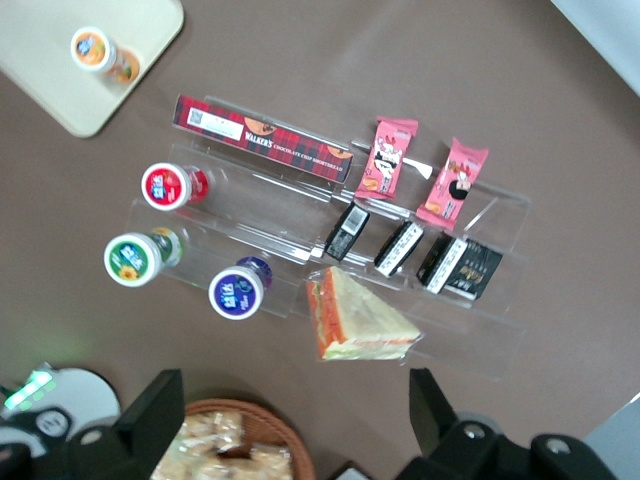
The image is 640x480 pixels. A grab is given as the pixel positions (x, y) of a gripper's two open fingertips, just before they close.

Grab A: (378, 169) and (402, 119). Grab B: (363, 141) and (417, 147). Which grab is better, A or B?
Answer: B

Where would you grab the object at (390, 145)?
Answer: [[364, 140], [413, 151]]

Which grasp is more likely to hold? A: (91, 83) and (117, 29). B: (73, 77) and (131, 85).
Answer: A

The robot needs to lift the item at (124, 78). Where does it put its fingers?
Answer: [[94, 81], [115, 32]]

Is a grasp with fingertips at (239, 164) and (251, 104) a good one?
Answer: Yes

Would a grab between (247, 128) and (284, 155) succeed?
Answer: No

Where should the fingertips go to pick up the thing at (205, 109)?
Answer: [[258, 163], [272, 119]]

